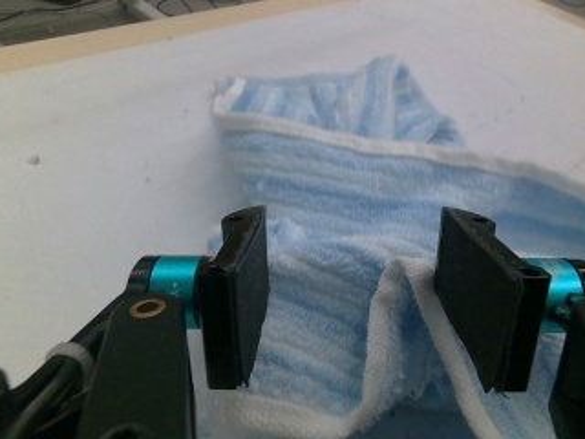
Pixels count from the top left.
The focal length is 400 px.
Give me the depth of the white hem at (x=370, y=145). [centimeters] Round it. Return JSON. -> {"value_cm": 20}
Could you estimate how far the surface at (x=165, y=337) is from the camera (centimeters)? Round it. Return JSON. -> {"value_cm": 6}
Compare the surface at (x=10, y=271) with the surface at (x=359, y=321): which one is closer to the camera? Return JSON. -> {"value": "surface at (x=359, y=321)"}
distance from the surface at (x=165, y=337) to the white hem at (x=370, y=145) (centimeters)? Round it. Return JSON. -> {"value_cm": 16}
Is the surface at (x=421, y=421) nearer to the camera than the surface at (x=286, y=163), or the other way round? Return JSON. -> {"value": "surface at (x=421, y=421)"}
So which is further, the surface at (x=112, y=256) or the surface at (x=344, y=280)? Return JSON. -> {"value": "surface at (x=112, y=256)"}
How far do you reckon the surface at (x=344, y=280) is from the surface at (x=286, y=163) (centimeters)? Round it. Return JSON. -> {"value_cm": 8}
